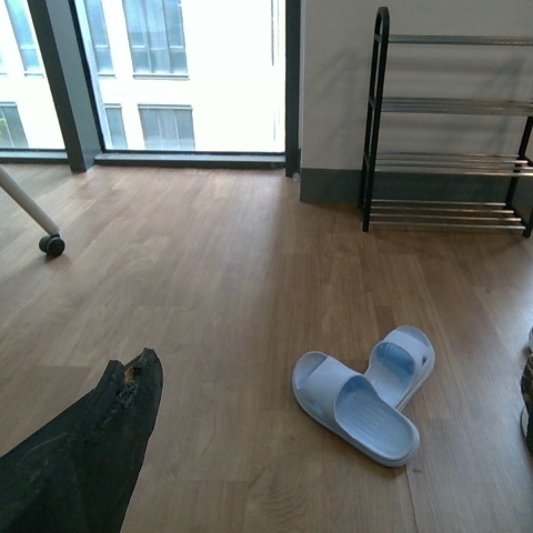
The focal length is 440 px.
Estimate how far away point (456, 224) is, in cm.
131.0
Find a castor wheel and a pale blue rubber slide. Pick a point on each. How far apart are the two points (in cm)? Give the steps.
Castor wheel: pixel (50, 243), depth ≈ 115.1 cm
Pale blue rubber slide: pixel (334, 394), depth ≈ 67.0 cm
Difference in the image plane ≈ 74.9 cm
Depth difference = 115.1 - 67.0 = 48.1 cm
Total distance = sqrt(difference in the image plane^2 + depth difference^2) = sqrt(74.9^2 + 48.1^2) = 89.0 cm
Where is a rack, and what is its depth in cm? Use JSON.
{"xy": [494, 215], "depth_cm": 136.4}
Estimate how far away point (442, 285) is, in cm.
103.0
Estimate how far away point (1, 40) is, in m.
1.813
